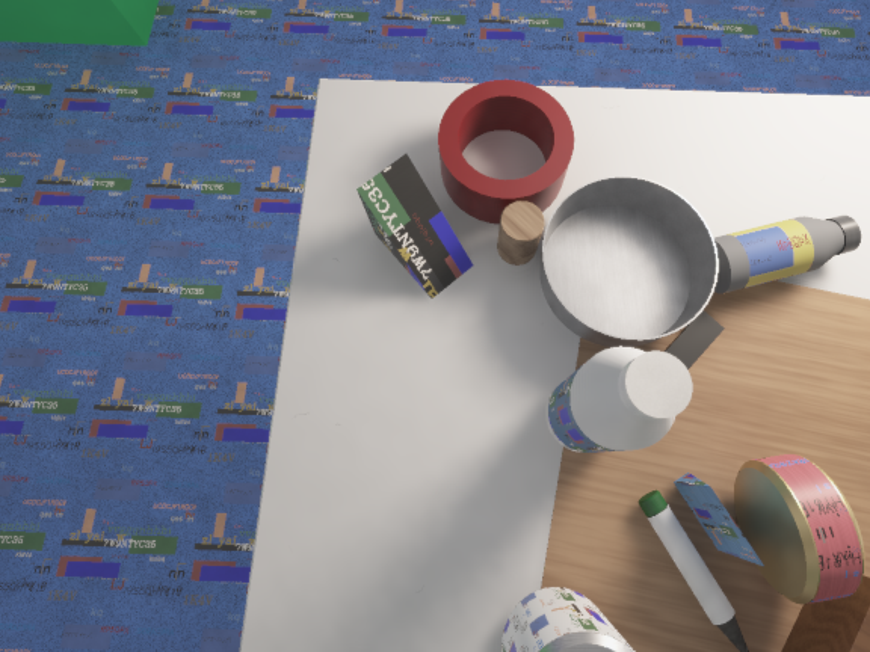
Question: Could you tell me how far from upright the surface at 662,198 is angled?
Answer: 4 degrees.

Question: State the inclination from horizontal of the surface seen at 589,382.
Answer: 67 degrees.

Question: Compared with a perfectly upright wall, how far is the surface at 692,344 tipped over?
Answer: 90 degrees.

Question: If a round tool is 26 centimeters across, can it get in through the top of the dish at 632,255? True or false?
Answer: False.

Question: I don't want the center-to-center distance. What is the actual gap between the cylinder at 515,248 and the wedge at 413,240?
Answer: 2 centimeters.

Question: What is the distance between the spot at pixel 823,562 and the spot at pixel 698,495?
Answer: 8 centimeters.

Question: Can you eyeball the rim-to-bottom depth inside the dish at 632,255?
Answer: 4 centimeters.

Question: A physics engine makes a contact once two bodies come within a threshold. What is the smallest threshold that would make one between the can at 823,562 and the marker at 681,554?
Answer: 3 centimeters.

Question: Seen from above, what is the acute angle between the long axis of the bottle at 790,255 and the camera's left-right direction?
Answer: 13 degrees.

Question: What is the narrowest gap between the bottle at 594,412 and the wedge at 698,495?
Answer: 5 centimeters.

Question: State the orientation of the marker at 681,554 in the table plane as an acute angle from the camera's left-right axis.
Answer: 61 degrees.

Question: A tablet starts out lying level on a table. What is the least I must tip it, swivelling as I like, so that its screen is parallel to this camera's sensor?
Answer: 14 degrees.

